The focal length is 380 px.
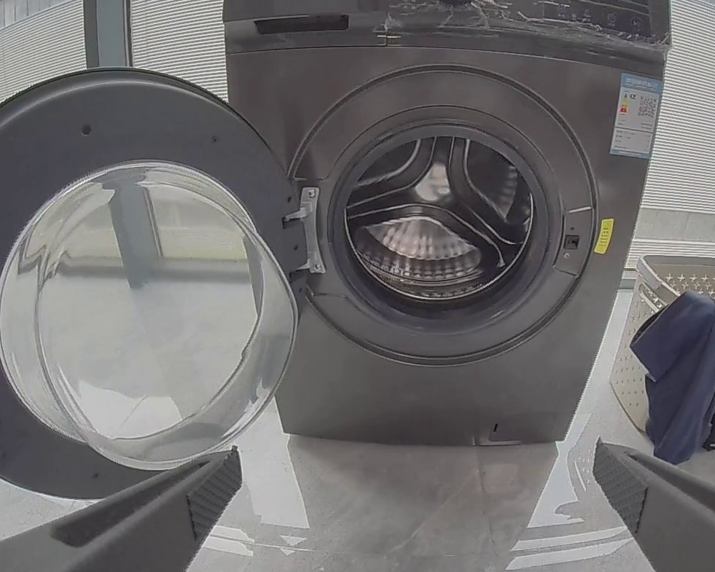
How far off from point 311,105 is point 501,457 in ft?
2.352

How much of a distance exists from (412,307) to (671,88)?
127.5 cm

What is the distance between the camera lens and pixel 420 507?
24.59 inches

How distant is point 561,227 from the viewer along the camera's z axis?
483 mm

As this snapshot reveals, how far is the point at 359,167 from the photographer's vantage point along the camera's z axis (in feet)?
1.588

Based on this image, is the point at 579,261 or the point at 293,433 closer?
the point at 579,261

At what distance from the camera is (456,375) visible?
2.058 ft

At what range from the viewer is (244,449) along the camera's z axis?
2.493 ft

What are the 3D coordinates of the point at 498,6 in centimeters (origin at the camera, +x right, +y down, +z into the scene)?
(15.5, -32.3, 35.0)

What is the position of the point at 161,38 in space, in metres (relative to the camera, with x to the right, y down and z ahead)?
(-0.698, -0.829, 1.086)

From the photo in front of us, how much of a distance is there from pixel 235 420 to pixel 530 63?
542mm

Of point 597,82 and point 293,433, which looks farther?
point 293,433

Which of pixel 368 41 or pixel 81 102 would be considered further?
pixel 368 41

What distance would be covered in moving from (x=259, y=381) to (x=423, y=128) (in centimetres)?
36.0

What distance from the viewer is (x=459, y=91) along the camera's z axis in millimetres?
416

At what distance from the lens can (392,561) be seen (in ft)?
1.776

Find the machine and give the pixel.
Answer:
(447, 203)

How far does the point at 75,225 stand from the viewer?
0.919 feet
